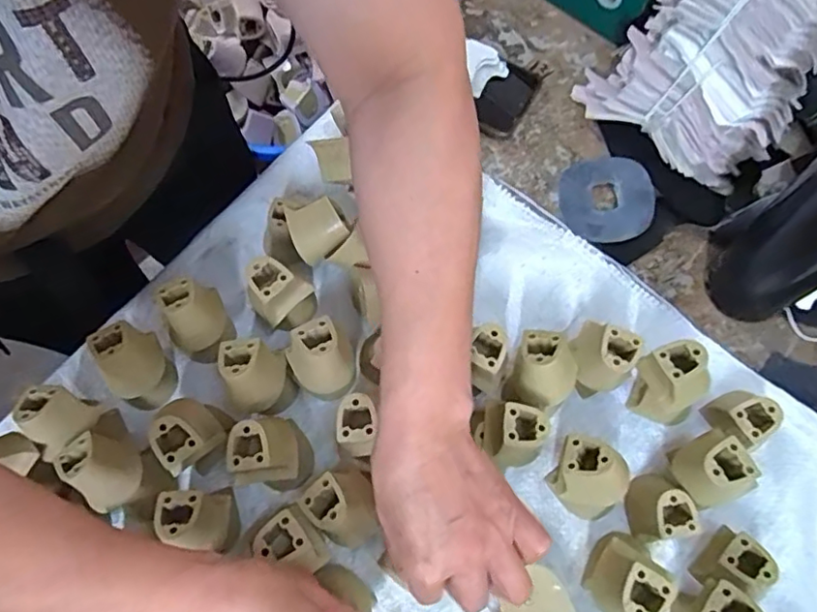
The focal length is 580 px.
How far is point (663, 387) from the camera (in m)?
0.397
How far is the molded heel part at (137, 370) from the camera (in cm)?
42.8
